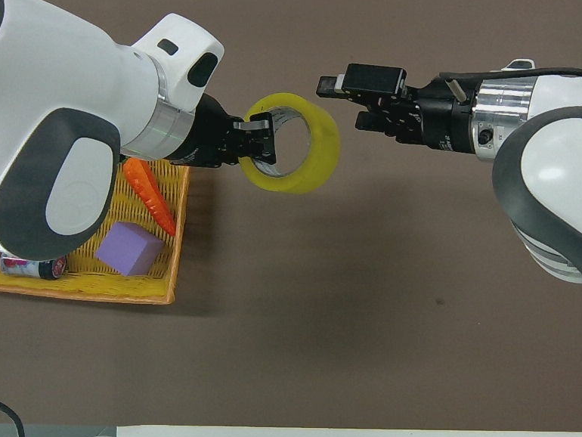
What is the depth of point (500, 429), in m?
0.819
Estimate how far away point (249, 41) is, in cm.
87.7
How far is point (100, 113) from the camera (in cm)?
37.5
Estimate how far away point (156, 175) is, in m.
0.829
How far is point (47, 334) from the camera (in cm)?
82.3
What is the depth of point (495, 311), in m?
0.838
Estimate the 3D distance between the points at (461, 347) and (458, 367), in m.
0.031
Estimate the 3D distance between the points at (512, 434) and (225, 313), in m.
0.496
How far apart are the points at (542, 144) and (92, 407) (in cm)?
80.2
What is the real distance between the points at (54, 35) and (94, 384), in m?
0.664
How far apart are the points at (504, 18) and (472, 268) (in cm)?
42.5
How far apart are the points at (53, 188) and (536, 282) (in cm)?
72.4
